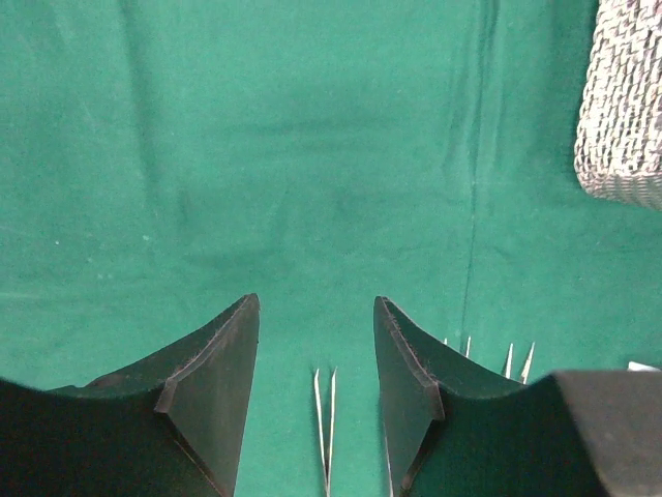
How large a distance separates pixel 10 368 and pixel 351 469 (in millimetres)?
215

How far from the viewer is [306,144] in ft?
0.694

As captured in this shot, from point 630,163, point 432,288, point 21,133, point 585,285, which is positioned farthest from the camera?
point 585,285

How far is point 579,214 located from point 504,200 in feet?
0.189

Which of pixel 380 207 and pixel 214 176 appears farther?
pixel 380 207

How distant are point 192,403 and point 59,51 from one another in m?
0.180

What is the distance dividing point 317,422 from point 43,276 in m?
0.178

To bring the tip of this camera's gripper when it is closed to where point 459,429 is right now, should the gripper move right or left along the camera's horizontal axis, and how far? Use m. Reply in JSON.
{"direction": "right", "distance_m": 0.023}

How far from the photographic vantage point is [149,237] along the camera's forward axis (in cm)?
20.8

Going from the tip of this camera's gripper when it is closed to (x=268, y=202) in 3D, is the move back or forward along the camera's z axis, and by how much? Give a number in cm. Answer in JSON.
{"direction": "forward", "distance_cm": 6.7}

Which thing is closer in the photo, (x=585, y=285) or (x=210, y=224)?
(x=210, y=224)

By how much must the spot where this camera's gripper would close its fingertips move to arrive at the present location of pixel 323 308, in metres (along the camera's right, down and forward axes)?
(0.000, 0.013, 0.091)

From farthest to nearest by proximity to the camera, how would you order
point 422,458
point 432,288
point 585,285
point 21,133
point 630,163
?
point 585,285
point 432,288
point 630,163
point 21,133
point 422,458

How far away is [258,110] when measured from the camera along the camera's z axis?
20.2 cm

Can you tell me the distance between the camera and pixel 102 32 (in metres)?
0.178

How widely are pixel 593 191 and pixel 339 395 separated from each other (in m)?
0.199

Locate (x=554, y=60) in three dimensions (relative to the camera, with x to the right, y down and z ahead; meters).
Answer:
(0.125, -0.109, 0.226)

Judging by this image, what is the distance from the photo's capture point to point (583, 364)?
0.298m

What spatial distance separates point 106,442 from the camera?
53 millimetres

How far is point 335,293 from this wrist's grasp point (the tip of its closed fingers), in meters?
0.091

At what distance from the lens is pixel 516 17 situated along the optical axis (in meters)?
0.215

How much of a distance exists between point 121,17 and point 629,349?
0.385 metres

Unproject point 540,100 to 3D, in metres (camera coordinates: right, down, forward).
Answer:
(0.119, -0.088, 0.232)

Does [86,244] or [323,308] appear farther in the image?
[323,308]

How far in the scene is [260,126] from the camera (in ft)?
0.670

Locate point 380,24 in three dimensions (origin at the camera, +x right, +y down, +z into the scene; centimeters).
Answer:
(2.3, -11.5, 20.2)

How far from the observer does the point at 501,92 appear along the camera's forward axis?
0.225m
